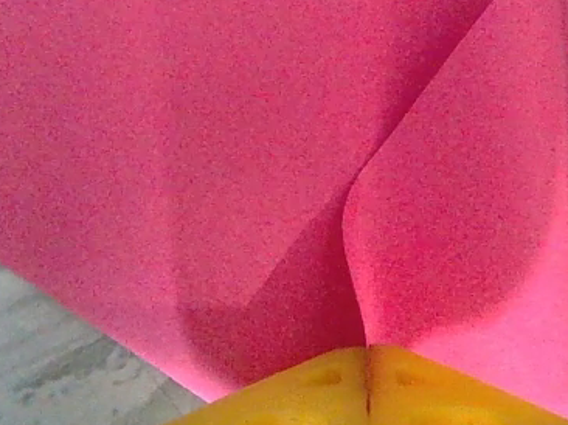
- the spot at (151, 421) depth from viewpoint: 9.3 centimetres.
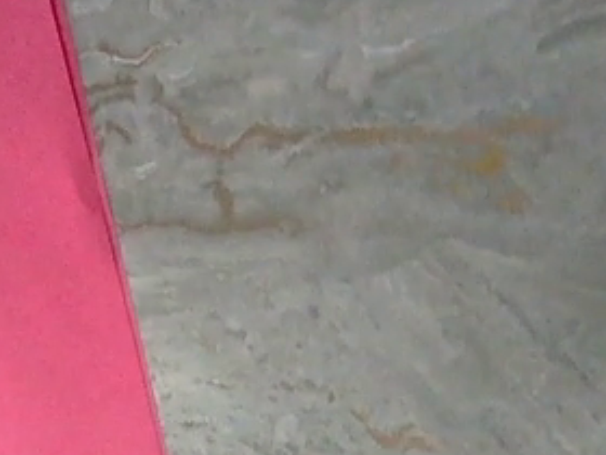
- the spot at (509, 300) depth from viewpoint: 13.2 centimetres.
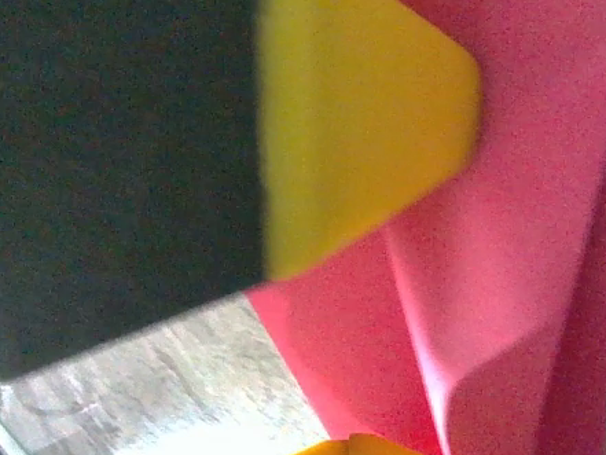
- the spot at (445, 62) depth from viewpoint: 7.0 centimetres.
